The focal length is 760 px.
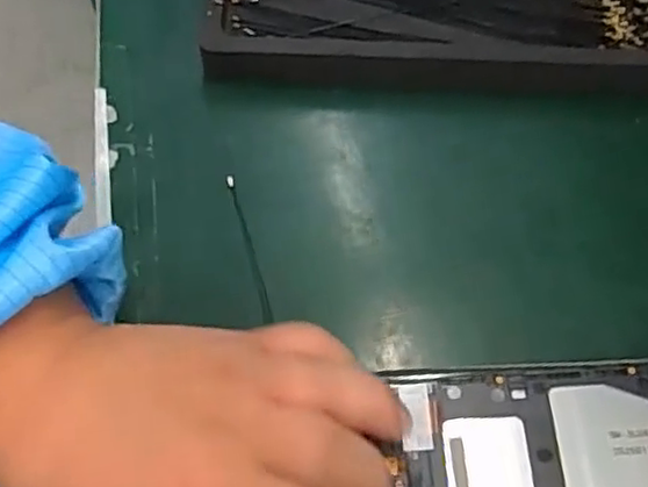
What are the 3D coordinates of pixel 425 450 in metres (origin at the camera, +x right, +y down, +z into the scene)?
(0.035, 0.070, 0.261)

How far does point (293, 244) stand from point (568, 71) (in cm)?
15.0

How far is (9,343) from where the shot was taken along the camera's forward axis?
22.6 cm

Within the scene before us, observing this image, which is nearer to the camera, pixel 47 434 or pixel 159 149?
pixel 47 434

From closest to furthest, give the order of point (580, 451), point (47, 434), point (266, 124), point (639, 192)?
point (47, 434), point (580, 451), point (639, 192), point (266, 124)

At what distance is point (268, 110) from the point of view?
366 millimetres

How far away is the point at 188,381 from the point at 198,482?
30 mm

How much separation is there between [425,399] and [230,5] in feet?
0.727

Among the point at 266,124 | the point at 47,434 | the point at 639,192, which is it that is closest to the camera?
the point at 47,434

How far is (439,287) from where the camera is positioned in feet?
1.043

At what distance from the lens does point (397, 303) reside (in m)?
0.316

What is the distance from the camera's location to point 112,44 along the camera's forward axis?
1.260ft

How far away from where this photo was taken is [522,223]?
32.6cm

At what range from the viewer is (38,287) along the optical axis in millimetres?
224

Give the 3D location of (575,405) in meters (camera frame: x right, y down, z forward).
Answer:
(0.088, 0.056, 0.266)

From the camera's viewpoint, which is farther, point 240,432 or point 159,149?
point 159,149

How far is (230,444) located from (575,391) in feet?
0.415

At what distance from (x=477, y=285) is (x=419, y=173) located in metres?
0.058

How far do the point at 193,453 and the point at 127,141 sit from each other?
0.191m

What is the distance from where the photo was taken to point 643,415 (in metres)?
0.263

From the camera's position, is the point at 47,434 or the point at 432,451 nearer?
the point at 47,434

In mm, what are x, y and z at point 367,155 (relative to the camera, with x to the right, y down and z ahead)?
(20, -41, 347)

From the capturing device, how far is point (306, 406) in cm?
22.4
